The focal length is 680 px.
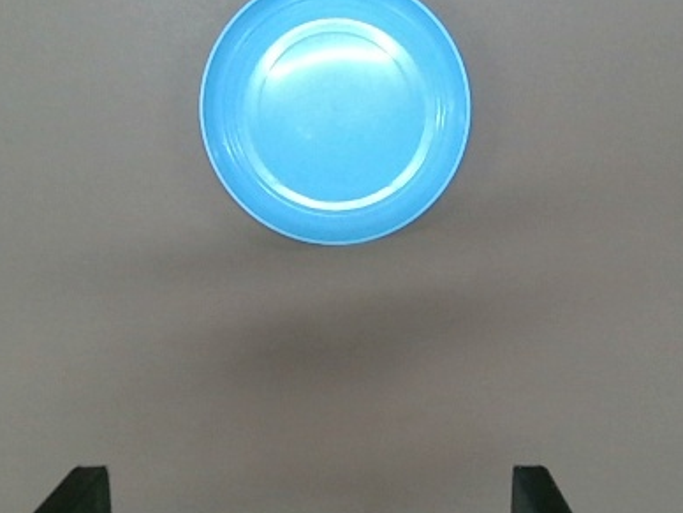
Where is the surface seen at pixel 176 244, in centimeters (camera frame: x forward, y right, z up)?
(53.7, -12.9, 1.0)

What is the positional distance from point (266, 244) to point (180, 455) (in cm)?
19.5

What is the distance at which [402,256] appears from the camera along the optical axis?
0.543 meters

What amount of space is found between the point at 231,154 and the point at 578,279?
11.54 inches

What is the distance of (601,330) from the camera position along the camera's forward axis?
56.1cm

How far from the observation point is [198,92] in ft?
1.677

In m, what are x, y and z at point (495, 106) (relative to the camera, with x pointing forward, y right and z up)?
(0.517, 0.118, 0.115)

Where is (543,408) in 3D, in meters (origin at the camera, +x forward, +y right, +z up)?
(0.576, 0.169, -0.127)

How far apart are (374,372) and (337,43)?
26.3 cm

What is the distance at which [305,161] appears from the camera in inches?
20.41

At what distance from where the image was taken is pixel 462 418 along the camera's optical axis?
1.891 feet

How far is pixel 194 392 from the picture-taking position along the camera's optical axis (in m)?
0.566

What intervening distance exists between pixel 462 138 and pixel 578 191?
0.360 feet

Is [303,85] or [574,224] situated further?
[574,224]

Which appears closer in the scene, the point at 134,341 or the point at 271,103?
the point at 271,103

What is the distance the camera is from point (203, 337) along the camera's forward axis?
55.6cm

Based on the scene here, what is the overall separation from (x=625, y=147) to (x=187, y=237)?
1.152 ft

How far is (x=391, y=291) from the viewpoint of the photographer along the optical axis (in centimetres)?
55.0

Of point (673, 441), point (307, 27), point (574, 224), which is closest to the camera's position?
point (307, 27)

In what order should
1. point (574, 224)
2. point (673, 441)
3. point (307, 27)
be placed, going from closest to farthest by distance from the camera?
point (307, 27), point (574, 224), point (673, 441)

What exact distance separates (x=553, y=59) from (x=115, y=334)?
40.6 centimetres

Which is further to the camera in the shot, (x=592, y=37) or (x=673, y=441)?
(x=673, y=441)

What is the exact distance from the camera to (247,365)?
562 millimetres
